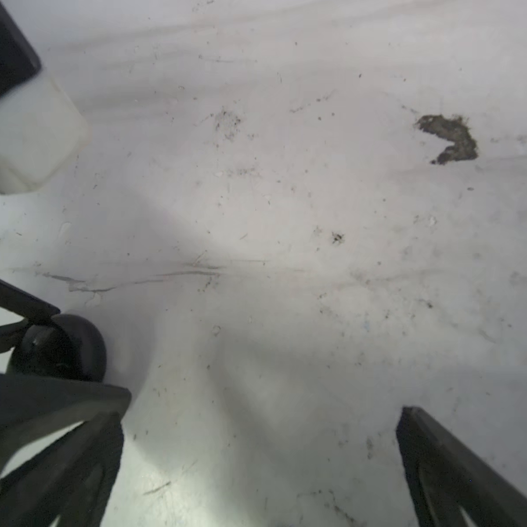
Input: Left or right: where is the black round case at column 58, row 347 relative to the jaws? Use a full sentence.
Output: Relative to the gripper, the black round case is on the left.
Input: Determine, in the wrist camera frame, whether the TCP must shift up or down to point straight at the small dark scrap. Use a full sentence.
Output: As shown by the wrist cam, the gripper reaches the small dark scrap in aim by moving up.
Input: How far forward along the tool axis does the small dark scrap sit relative to the gripper's fingertips? Use a full sentence.
Output: The small dark scrap lies ahead of the gripper tips, along the gripper axis, by 9.5 centimetres.
